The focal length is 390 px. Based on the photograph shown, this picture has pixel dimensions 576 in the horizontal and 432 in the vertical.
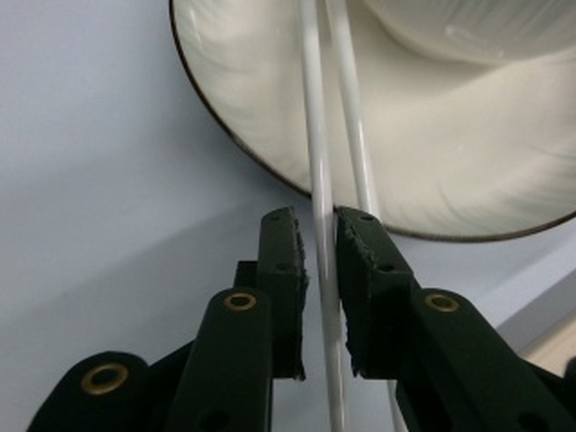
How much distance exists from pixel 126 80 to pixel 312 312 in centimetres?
11.5

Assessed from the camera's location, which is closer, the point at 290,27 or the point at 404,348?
the point at 404,348

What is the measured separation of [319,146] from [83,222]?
0.09 meters

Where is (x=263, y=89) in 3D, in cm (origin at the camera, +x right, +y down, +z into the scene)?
(-0.9, -4.9, 15.0)

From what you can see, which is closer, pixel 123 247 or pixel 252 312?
pixel 252 312

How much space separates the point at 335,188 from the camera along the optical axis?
0.13m

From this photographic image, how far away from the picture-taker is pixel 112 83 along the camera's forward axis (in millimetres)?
152

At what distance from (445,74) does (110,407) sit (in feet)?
0.54

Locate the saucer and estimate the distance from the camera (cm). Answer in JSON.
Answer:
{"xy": [477, 170], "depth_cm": 14.8}

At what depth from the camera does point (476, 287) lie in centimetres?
14.3

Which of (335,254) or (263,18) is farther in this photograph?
(263,18)

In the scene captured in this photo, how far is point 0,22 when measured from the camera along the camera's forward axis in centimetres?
15.6

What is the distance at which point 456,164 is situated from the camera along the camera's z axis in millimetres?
149

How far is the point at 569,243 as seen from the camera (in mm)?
154

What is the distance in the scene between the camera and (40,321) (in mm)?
123

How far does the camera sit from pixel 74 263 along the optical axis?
0.426 feet

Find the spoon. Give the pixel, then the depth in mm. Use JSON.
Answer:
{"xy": [324, 270], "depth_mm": 99}

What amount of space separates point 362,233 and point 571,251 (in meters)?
0.11

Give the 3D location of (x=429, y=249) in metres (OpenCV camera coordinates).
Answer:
(0.053, 0.012, 0.146)
